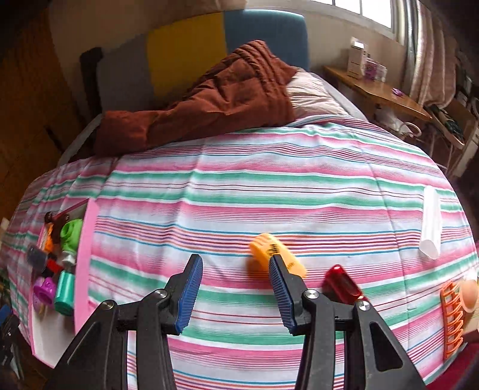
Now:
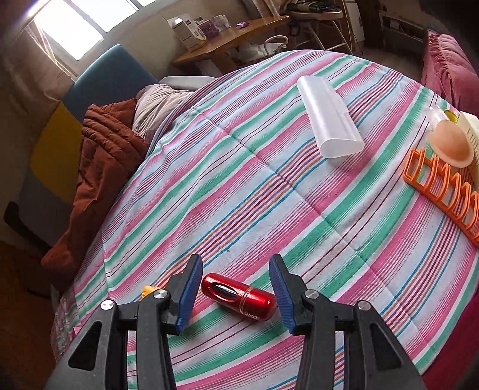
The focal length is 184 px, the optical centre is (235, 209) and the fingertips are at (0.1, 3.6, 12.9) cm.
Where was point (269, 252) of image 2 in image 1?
[373, 277]
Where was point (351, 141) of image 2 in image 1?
[436, 250]
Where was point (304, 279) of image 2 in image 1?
[381, 307]
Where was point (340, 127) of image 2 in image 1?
[435, 237]
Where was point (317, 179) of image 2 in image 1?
[410, 255]
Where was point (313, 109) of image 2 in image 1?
[429, 214]
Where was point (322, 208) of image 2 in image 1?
[405, 273]
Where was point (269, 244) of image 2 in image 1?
[374, 272]
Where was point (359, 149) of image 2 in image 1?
[433, 257]
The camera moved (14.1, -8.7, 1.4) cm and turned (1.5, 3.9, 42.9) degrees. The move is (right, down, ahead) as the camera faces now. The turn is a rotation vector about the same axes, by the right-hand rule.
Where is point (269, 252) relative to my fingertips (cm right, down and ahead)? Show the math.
Match in image 1: (373, 277)
Lens distortion: too large to triangulate
Depth by eye ≈ 16.9 cm
Right of the camera ≈ 3.2 cm
Down from the camera ≈ 4.1 cm
Offset = (right, down, depth) − fingertips = (3.2, 4.1, 16.9) − (0.1, 3.6, 12.9) = (3.1, 0.5, 4.0) cm
Between the fingers? no
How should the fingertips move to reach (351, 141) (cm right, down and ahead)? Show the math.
Match in image 1: (436, 250)
Lens distortion: too large to triangulate
Depth by eye ≈ 14.8 cm
Right of the camera ≈ 11.6 cm
Down from the camera ≈ -6.8 cm
Offset = (right, down, depth) − fingertips = (11.6, -6.8, 14.8) − (0.1, 3.6, 12.9) = (11.5, -10.4, 1.9) cm
Between the fingers? no
